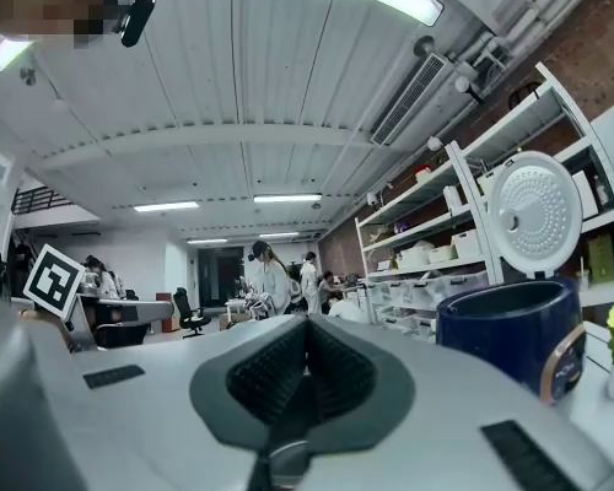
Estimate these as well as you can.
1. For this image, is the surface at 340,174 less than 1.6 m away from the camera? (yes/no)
No.
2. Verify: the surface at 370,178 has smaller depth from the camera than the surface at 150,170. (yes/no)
No.
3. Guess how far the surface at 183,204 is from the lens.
About 2.66 m.
